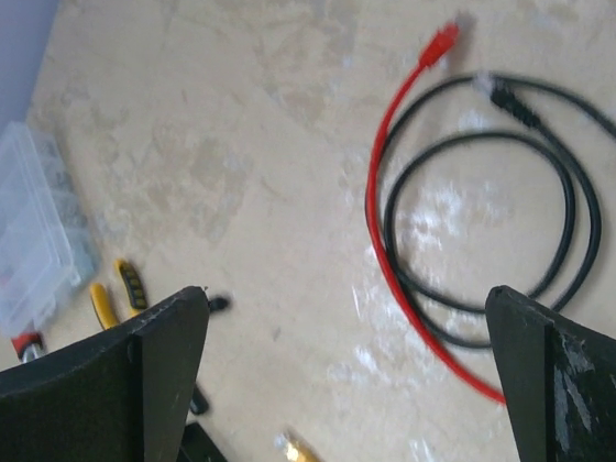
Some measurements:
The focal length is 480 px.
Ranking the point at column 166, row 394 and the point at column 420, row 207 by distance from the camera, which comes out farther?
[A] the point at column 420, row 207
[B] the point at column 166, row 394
A

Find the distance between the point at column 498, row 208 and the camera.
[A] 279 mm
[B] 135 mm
A

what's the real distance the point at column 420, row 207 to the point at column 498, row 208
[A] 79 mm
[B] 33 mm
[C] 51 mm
C

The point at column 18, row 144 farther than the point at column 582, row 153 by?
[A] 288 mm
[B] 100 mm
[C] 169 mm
A

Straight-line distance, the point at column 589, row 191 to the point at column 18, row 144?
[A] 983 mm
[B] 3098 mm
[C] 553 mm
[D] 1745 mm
C

